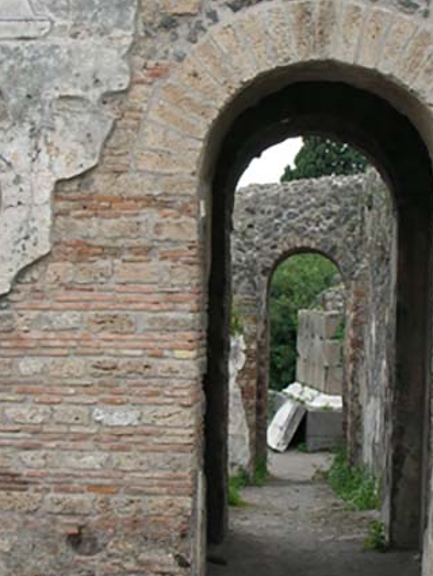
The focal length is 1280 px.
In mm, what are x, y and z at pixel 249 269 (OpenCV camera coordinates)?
(428, -235, 16458)

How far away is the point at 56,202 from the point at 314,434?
577 inches

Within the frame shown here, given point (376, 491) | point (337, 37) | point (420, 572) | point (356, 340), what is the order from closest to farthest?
point (337, 37)
point (420, 572)
point (376, 491)
point (356, 340)

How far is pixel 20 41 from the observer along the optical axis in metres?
6.33

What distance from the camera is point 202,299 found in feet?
21.6

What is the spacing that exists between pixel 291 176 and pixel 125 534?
93.2 feet

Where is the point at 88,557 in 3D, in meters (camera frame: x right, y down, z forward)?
(-0.61, 1.30, 6.26)

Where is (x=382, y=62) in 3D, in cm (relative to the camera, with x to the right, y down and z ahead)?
(81, -110, 622)

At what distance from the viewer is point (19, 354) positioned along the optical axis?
632 cm

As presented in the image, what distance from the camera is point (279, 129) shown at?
393 inches

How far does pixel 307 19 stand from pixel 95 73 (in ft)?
3.51

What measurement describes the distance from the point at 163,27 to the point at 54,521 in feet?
8.06

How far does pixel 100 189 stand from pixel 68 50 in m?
0.70

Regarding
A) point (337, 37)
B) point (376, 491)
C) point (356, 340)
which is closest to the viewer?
point (337, 37)

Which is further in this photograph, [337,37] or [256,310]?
[256,310]

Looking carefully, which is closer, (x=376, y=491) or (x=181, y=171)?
(x=181, y=171)

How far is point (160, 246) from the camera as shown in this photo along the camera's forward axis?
6293 mm

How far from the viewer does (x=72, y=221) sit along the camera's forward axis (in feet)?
20.7

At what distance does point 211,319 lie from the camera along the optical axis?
9.68 m

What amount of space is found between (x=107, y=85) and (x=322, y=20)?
1.10 m

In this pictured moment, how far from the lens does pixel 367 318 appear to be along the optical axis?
47.2 ft

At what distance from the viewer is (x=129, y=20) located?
6.28 m
